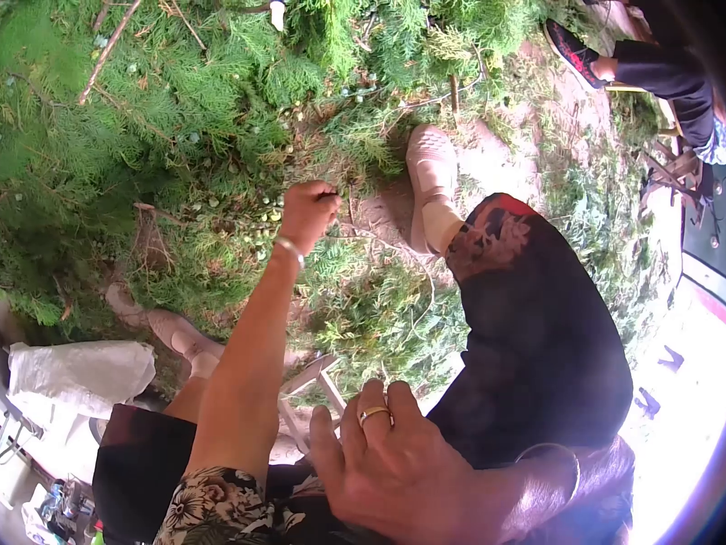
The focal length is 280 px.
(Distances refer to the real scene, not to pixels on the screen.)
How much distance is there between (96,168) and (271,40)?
32.5cm

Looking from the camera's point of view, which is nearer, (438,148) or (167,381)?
(438,148)

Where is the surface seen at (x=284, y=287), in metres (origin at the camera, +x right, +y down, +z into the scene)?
(-0.091, 0.018, 0.316)

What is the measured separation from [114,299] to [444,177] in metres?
0.745

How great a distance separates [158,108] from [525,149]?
26.41 inches

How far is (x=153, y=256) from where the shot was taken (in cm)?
43.9

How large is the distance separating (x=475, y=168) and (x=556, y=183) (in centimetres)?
24.3

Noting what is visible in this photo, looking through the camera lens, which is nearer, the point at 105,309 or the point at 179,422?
the point at 179,422

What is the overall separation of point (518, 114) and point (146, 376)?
1041 mm

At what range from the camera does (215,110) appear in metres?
0.309

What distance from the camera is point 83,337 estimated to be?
0.455 m

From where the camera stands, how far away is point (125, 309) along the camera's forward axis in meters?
0.469

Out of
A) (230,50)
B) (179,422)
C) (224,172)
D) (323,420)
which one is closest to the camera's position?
(323,420)

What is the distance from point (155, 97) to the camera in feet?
0.731

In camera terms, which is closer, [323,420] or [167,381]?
[323,420]

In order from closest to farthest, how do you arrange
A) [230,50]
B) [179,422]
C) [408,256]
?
[230,50], [179,422], [408,256]

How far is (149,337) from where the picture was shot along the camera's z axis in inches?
19.87

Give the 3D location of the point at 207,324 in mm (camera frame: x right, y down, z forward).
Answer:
(-319, 111, 509)

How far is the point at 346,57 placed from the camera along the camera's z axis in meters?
0.307

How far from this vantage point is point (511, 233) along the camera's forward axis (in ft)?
0.919

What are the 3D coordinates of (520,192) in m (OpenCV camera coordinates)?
(0.352, -0.168, 0.525)

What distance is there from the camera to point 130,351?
489mm

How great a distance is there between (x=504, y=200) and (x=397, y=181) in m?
0.217
